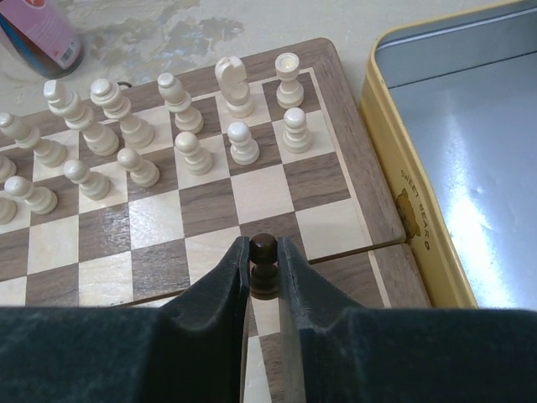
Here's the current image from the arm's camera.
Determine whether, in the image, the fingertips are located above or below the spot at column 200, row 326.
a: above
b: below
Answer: a
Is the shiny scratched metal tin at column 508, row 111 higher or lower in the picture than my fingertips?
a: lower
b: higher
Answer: b
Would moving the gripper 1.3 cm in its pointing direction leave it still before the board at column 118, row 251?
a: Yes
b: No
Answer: a
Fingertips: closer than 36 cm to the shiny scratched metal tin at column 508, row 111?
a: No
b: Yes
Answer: b
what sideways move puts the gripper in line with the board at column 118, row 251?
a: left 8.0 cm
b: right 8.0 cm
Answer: a
